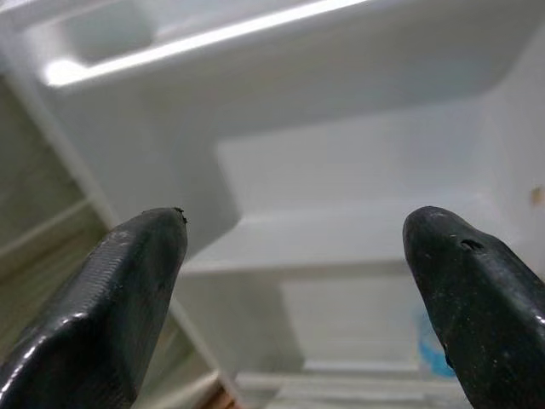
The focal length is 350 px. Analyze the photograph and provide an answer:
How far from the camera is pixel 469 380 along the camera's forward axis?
0.235ft

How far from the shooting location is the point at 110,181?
307 millimetres

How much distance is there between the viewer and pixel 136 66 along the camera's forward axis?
224mm

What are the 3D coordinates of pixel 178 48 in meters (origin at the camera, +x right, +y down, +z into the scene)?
(-0.062, -0.100, 0.215)

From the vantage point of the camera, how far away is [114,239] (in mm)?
72

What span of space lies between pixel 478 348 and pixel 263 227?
325 millimetres

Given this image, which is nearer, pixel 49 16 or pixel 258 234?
pixel 49 16

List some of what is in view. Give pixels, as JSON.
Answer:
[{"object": "bottle", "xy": [433, 335]}]

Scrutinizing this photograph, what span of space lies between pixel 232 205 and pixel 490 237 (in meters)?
0.321

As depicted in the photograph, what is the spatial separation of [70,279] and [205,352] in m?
0.416

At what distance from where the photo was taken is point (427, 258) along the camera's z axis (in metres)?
0.088

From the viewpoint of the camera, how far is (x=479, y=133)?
0.284 meters

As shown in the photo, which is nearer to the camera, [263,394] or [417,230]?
[417,230]

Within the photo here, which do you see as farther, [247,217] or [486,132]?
[247,217]

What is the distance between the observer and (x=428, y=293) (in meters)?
0.088

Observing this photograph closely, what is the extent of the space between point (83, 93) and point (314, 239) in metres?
0.241

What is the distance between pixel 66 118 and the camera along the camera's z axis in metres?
0.266

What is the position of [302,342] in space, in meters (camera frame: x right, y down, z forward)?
(0.042, 0.220, 0.557)
